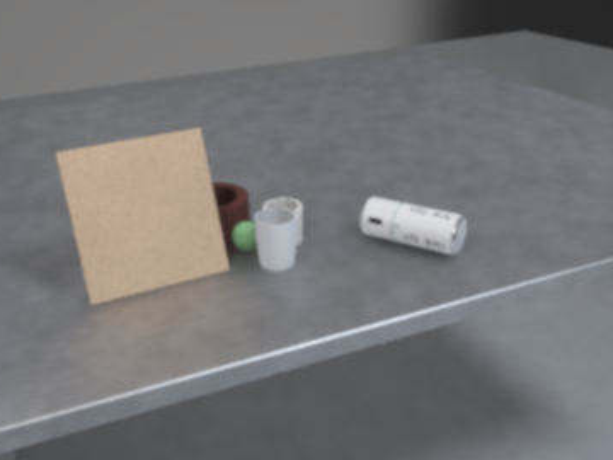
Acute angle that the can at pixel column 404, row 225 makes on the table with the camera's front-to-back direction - 60°
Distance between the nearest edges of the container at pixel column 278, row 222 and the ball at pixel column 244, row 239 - 0.011 m
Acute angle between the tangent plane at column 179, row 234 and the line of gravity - 23°
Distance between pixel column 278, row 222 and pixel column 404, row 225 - 0.167 m
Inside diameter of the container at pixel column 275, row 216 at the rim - 0.050 m
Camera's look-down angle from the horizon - 27°
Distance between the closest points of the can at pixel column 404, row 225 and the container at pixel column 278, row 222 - 0.104 m
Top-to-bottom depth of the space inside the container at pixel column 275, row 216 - 0.059 m
